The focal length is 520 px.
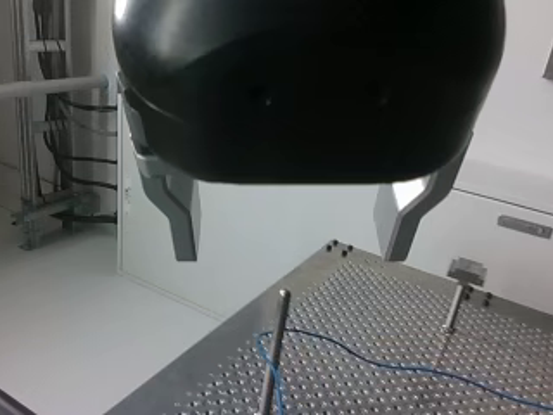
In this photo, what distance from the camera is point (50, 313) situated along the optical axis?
173.8 cm

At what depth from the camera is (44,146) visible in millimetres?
2128

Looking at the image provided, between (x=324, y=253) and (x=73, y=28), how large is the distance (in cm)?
163.0

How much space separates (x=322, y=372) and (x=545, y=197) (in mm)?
900

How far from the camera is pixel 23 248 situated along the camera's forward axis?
6.921ft

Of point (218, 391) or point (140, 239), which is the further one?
point (140, 239)

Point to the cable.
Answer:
(362, 358)

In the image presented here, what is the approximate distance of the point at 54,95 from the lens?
2.026 m

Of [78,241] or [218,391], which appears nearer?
[218,391]

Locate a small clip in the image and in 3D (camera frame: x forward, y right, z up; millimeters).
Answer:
(465, 274), at (683, 241, -85)

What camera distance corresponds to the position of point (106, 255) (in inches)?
84.76

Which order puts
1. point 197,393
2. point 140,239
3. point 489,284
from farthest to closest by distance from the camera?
point 140,239 > point 489,284 > point 197,393

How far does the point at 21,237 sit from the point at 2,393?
1805 millimetres

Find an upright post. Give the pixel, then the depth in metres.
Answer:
[275, 344], 0.507 metres

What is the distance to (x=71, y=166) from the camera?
2195 millimetres

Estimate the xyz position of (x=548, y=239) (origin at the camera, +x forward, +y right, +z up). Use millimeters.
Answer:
(1233, 620, -74)

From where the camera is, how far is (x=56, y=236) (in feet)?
7.359

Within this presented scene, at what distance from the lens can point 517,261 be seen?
127.9 centimetres

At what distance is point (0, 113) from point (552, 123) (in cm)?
231.5

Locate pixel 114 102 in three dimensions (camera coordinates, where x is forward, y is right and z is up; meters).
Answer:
(2.081, -0.644, 0.417)
